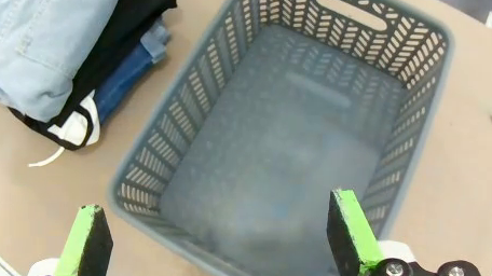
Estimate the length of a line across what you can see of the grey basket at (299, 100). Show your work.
Actual size ≈ 22.0 cm
Edge pixels: (184, 68), (404, 192)
Size in pixels = √((404 − 184)² + (192 − 68)²) = 253 px
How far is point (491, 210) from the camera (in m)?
0.40
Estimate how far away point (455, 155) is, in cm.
42.9
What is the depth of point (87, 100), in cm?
43.1
